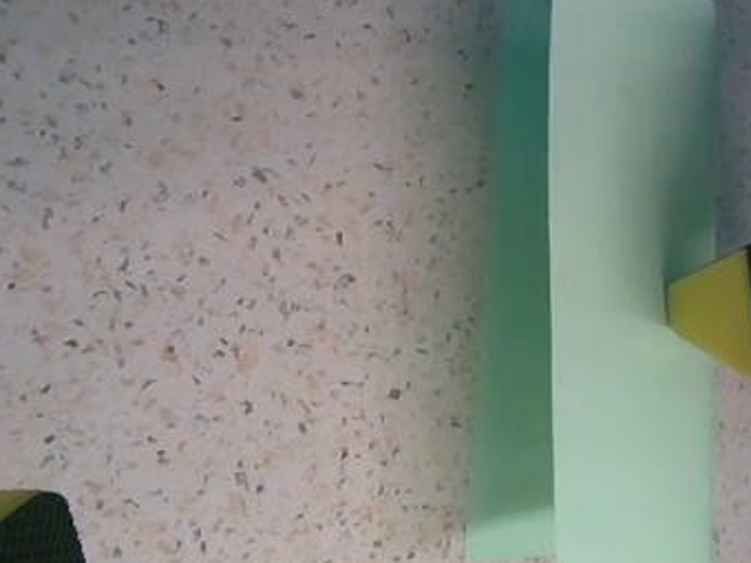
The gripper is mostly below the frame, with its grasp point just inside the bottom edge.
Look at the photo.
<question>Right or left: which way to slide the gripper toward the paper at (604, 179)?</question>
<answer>Easy: right.</answer>
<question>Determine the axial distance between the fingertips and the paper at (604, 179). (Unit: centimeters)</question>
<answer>Still 16.4 centimeters.</answer>
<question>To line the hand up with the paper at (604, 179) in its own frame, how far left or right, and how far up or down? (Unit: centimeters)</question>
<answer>It's 3.3 centimeters right and 3.1 centimeters down.</answer>
